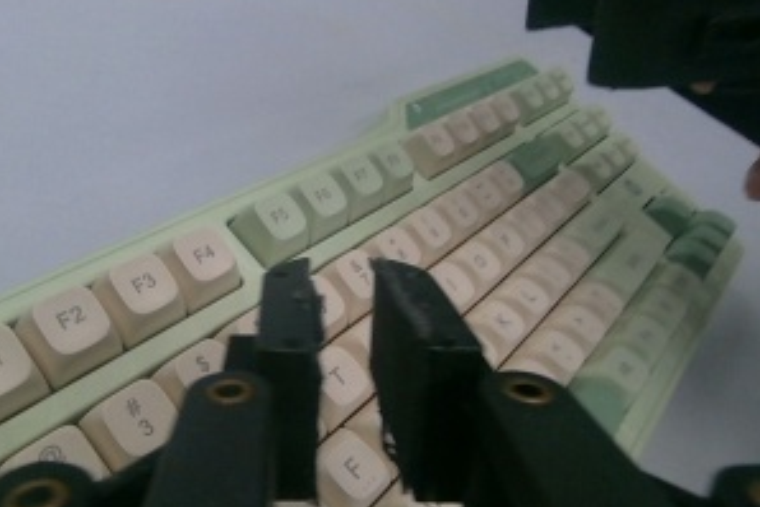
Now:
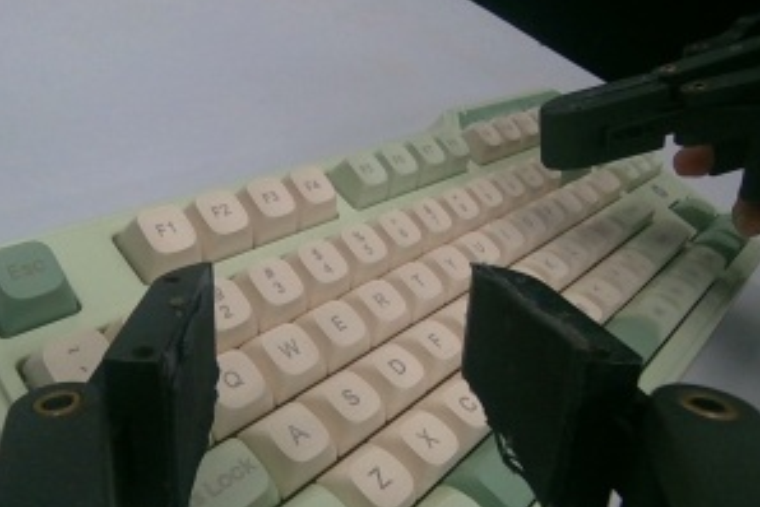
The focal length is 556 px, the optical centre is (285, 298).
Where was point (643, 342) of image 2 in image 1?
[605, 409]
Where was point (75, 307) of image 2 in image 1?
out of view
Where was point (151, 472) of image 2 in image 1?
on the gripper
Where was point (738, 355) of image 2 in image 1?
[705, 380]
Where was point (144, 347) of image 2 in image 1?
on the gripper
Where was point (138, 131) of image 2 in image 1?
[8, 146]
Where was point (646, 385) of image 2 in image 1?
hidden
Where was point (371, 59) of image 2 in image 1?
[312, 17]
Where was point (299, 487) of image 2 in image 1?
out of view
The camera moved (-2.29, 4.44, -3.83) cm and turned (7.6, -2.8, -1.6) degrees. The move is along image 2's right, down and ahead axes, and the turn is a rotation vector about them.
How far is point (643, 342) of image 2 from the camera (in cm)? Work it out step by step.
Match in image 1: (605, 409)
Lens distortion: small
Without the rotation = (605, 409) rotated by (-7.6, 2.8, 1.6) degrees = (651, 503)
Disparity in y = 503 - 342 = 161 px
Pixels from centre = 503 - 298 = 205 px
Depth = (focal length * move down - pixels from centre * move ahead) / disparity = (556 * 4.44 - 205 * (-3.83)) / 161 = (2468.64 - (-785.15)) / 161 = 3253.79 / 161 = 20.2 cm
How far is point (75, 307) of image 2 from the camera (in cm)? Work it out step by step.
Match in image 1: out of view, so can't triangulate
Estimated depth: about 13.4 cm
